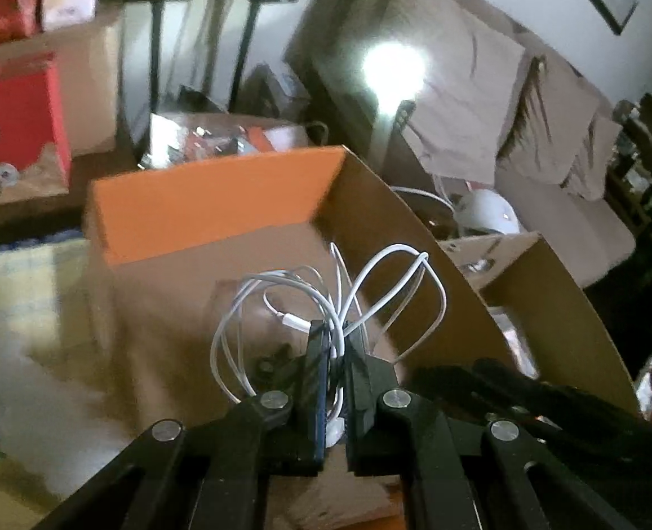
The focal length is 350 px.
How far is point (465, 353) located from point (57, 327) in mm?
342

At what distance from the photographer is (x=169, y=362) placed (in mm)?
241

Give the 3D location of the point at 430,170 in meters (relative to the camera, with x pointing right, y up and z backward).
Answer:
(0.272, 0.243, -0.851)

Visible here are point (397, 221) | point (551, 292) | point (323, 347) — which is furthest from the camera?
point (551, 292)

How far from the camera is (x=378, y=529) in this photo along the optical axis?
0.176 metres

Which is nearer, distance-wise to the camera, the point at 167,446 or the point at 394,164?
the point at 167,446

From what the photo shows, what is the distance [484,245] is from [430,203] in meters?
0.143

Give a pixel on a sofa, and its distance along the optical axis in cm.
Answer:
(505,106), 91.7 cm

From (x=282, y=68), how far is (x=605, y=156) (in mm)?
1705

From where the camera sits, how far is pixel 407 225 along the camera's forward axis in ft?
0.996

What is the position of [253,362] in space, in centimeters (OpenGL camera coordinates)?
(-5.8, -7.8, -26.5)

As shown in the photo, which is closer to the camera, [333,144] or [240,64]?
[333,144]

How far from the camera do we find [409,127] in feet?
2.529

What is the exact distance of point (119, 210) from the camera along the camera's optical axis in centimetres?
22.8

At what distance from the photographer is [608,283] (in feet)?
4.650

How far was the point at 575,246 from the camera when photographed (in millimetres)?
1068

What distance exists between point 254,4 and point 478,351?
32.55 inches

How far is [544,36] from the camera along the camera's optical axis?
3.361ft
